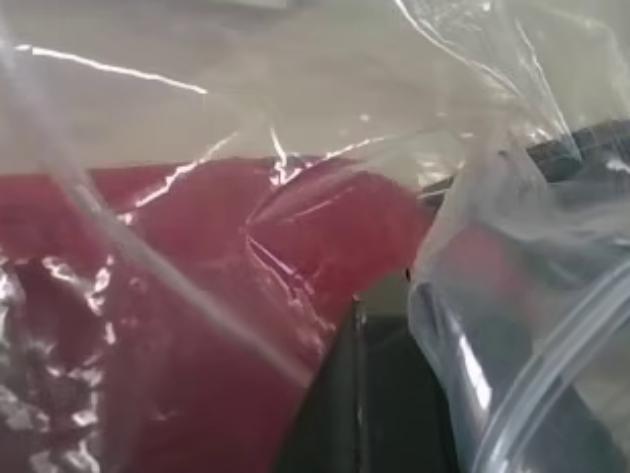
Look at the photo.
the point at (415,319) observed depth: 2.9 inches.
the point at (267,246) distance from viewpoint: 4.4 inches.
larger camera distance the point at (411,378) or the point at (303,171): The point at (303,171).
closest between the point at (476,449) and the point at (257,167): The point at (476,449).
viewer distance to the point at (439,407): 2.6 inches.
range the point at (411,378) to the point at (267,246): 1.8 inches.
